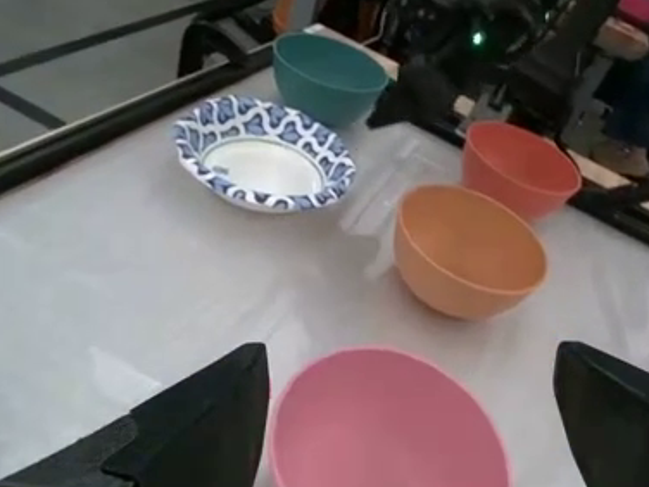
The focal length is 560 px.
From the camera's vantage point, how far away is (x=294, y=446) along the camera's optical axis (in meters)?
0.338

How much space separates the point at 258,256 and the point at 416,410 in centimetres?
22.9

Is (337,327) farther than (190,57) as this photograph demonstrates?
No

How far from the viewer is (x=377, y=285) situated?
1.776ft

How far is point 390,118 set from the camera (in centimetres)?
58.0

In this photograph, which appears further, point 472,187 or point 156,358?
point 472,187

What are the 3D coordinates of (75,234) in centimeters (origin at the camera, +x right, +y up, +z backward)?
(-21.3, 0.8, -49.3)

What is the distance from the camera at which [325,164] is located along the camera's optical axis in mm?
600

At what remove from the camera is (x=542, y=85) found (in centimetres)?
67.5

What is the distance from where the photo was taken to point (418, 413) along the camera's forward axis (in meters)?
0.360

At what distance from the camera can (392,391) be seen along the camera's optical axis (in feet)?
1.196

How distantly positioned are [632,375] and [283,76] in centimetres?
65.0

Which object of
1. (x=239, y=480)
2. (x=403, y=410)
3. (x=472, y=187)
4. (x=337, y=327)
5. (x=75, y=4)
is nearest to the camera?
(x=239, y=480)

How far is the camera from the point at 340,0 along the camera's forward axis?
2394 mm

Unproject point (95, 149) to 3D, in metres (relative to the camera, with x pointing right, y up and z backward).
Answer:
(-0.229, 0.094, -0.582)

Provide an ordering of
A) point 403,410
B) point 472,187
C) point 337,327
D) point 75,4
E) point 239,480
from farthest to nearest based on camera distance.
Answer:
point 75,4, point 472,187, point 337,327, point 403,410, point 239,480

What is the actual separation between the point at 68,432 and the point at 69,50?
2.177 meters

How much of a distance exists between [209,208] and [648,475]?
0.517m

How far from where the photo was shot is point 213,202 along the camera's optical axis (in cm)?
56.9

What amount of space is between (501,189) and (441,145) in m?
0.185

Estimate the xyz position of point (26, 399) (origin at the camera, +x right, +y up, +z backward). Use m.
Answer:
(-0.194, -0.102, -0.371)

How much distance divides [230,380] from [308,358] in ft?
1.230

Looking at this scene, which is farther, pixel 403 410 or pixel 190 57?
pixel 190 57
